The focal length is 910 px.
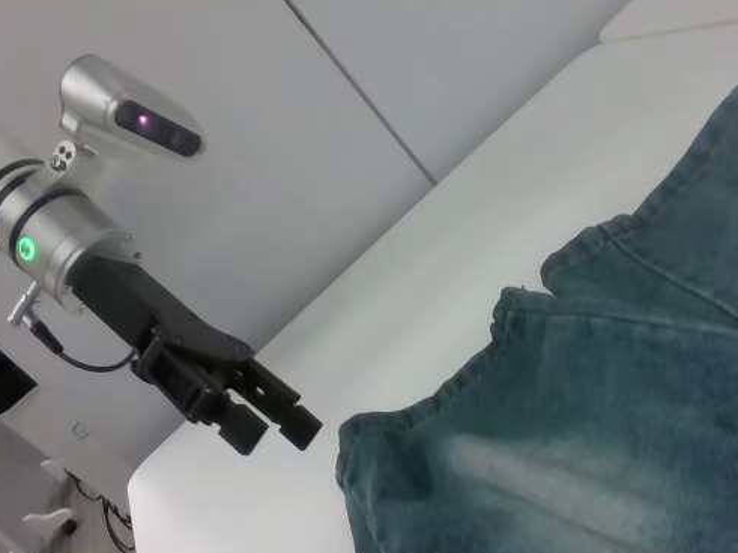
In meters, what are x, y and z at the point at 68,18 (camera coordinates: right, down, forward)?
(-0.239, -0.205, 0.723)

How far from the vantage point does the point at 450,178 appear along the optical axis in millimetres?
863

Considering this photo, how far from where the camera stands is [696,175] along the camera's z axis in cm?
52.1

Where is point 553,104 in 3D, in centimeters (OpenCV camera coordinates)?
(16.5, -15.4, 82.5)

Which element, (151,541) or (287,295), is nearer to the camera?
(151,541)

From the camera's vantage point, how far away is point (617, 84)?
0.757 meters

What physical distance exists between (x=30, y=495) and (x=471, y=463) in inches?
87.75

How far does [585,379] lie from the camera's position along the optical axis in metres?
0.458

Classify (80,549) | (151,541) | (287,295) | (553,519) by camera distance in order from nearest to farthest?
(553,519), (151,541), (287,295), (80,549)

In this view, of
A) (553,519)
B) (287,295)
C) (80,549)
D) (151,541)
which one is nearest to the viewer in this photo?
(553,519)

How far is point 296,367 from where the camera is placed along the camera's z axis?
75.1cm

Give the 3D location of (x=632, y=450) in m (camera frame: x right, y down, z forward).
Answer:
(0.113, 0.075, 0.397)

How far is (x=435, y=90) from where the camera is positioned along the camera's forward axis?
854 mm

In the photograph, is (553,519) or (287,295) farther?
(287,295)

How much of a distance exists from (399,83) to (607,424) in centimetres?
49.3

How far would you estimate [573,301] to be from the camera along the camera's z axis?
0.501 meters

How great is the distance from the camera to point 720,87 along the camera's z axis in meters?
0.624

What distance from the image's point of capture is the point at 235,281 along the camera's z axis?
83.4 centimetres

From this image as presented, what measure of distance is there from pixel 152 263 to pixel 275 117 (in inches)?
6.68

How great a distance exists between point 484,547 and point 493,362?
0.137 metres

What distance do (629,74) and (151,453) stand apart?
21.22 inches

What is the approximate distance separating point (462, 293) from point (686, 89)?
0.707ft

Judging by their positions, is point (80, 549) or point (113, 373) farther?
point (80, 549)
